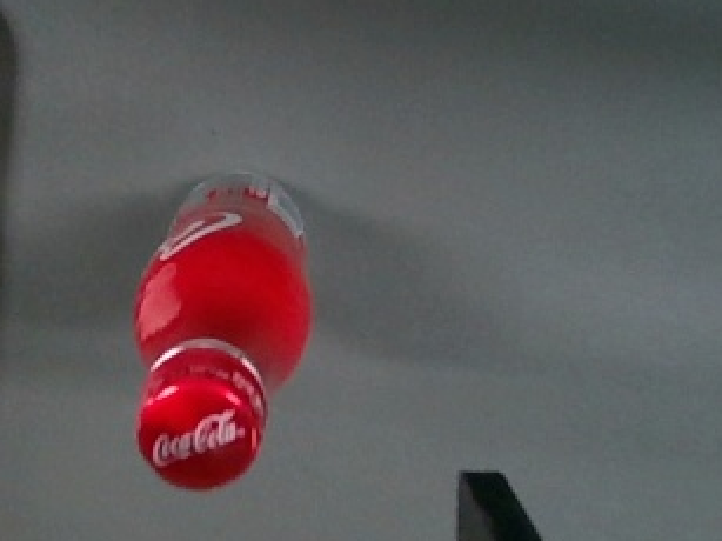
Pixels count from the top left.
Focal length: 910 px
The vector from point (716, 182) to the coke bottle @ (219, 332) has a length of 24.7 centimetres.
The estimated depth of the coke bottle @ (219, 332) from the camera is 22.1 centimetres.
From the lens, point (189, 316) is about 22.7 centimetres away.
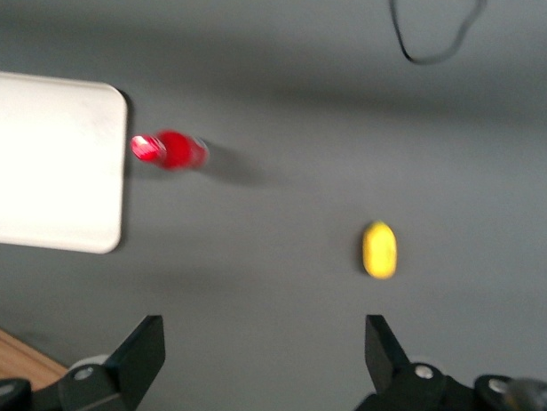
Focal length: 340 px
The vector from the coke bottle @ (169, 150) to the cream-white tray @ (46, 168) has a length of 28.5 centimetres.
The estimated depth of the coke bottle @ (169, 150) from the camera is 40.7 centimetres.
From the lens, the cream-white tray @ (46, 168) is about 55.6 centimetres away.
